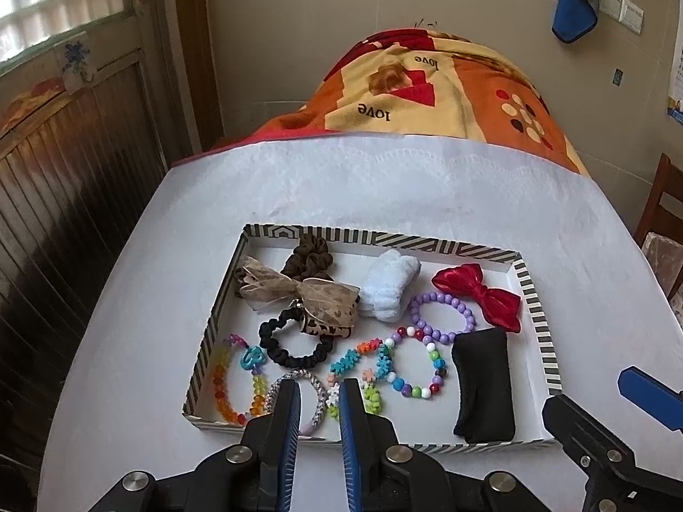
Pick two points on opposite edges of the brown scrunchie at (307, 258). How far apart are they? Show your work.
Physical span ~ 4.3 cm
Edge pixels: (293, 251), (328, 269)
Span in pixels = sqrt((328 - 293)**2 + (269 - 251)**2) = 39 px
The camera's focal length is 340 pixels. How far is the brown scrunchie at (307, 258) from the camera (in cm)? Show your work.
Depth = focal length * physical span / span in pixels = 340 * 4.3 / 39 = 37.5 cm
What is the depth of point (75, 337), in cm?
41.6
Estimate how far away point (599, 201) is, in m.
0.44
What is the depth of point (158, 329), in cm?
32.4
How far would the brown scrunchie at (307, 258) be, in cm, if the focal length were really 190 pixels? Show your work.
Depth = focal length * physical span / span in pixels = 190 * 4.3 / 39 = 20.9 cm
